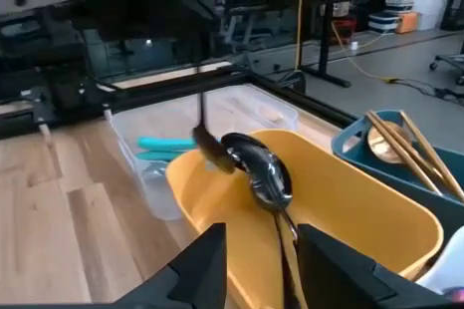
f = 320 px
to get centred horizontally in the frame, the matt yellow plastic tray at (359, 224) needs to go left.
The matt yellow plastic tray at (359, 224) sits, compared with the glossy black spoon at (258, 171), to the right in the photo.
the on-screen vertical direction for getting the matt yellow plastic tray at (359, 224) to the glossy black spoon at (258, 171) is up
